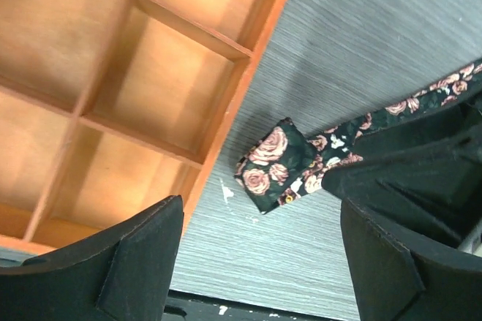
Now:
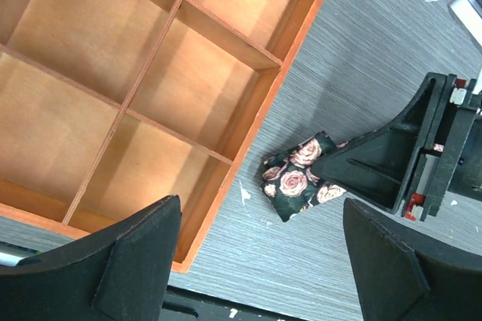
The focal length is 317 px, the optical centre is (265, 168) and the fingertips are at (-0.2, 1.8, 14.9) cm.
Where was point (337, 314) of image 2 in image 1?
[333, 305]
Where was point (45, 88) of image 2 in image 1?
out of view
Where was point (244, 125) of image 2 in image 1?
[217, 120]
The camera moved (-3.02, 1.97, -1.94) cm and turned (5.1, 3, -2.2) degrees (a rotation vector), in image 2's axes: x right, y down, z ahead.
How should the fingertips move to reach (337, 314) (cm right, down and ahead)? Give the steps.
In image 1: (333, 305)
Lens distortion: small
With the camera's turn undone = (333, 305) rotated by (-5.1, -3, 2.2) degrees = (312, 341)
Parallax in y = 341 − 314 = 27 px
Pixels from centre = 341 − 168 = 173 px
Depth = (focal length × move down − pixels from centre × move ahead) ÷ parallax = (317 × 1.97 − 173 × (-1.94)) ÷ 27 = (624.49 − (-335.62)) ÷ 27 = 960.11 ÷ 27 = 35.6 cm
Right of the camera = (x − centre x) × depth ÷ focal length = (337 − 265) × 35.6 ÷ 317 = 8.1 cm
Down from the camera = (y − centre y) × depth ÷ focal length = (314 − 168) × 35.6 ÷ 317 = 16.4 cm
Offset = (right, down, depth) − fingertips = (8.1, 16.4, 35.6) − (-0.2, 1.8, 14.9) = (8.3, 14.6, 20.7) cm
Between the fingers? no
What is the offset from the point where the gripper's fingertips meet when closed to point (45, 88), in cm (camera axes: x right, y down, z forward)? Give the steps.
In image 1: out of view, so can't triangulate
Depth by eye ≈ 22.1 cm
Right of the camera ≈ -15.6 cm
Down from the camera ≈ -5.7 cm
Offset = (right, down, depth) − fingertips = (-15.6, -5.7, 22.1) − (-0.2, 1.8, 14.9) = (-15.4, -7.5, 7.2) cm
Between the fingers? no
